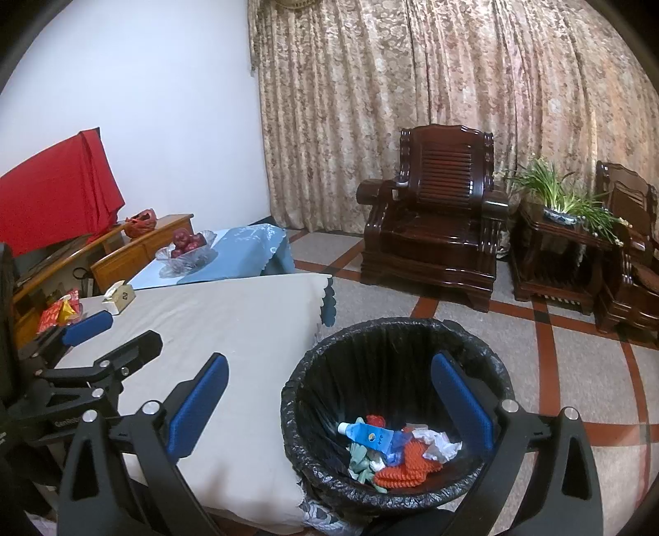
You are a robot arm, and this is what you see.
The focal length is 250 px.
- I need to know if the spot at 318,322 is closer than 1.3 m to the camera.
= Yes.
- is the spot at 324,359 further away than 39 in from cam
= No.
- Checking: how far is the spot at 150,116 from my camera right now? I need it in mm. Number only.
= 1291
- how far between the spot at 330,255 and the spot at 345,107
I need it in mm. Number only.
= 1347
